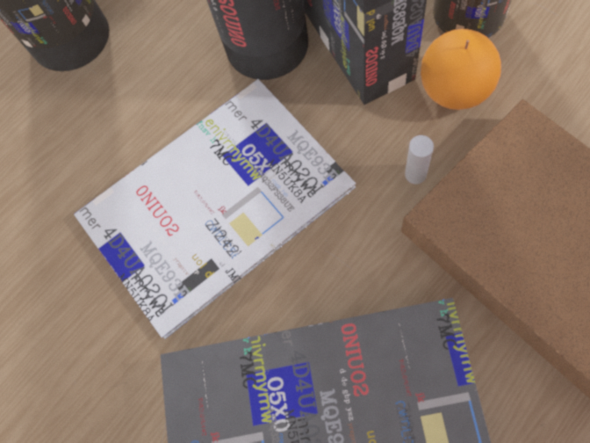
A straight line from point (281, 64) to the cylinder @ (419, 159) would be 18.0 cm long.
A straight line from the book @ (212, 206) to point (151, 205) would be 5.9 cm long.
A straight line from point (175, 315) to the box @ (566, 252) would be 33.6 cm long.
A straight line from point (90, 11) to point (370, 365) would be 44.1 cm long.
